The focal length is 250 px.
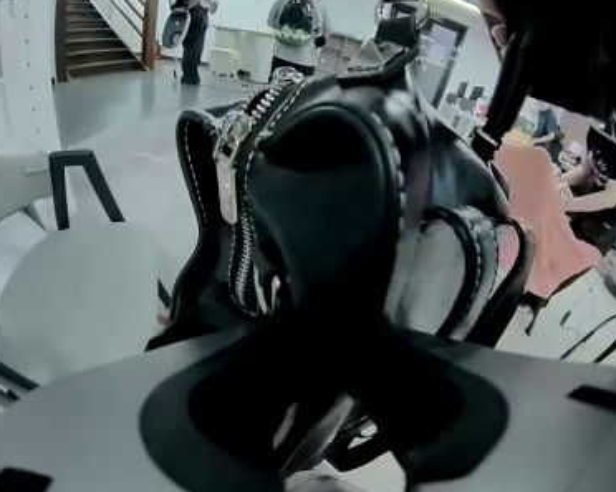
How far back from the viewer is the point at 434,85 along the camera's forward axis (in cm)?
401.9

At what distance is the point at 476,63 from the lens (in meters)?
3.368

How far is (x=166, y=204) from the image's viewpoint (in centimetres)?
134.9

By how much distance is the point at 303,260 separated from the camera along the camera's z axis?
0.097 m

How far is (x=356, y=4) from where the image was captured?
274.8 cm

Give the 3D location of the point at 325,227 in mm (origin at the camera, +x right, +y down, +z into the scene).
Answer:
(6, -7, 91)

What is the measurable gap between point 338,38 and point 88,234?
13.861 ft

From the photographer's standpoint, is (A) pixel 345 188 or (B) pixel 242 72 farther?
(B) pixel 242 72

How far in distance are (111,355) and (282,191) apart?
51.1 centimetres

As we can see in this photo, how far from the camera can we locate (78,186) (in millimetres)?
1162

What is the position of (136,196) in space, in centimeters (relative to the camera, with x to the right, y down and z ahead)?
(-103.7, -26.8, 131.4)

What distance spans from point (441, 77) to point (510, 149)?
176.14 inches

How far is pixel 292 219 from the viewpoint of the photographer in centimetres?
9.5

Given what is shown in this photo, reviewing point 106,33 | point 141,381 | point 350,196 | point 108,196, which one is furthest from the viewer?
point 106,33

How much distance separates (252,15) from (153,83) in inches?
83.71

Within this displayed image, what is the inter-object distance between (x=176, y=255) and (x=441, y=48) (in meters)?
5.557

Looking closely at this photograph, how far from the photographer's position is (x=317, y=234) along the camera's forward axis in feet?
0.305

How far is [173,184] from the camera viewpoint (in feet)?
4.847

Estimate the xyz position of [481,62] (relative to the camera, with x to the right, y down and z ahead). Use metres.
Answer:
(3.305, -3.317, 3.309)

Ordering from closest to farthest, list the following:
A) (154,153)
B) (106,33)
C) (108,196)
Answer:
(108,196) → (154,153) → (106,33)

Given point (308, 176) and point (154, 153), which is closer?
point (308, 176)

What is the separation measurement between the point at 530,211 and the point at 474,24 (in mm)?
4772

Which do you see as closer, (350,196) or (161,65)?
(350,196)
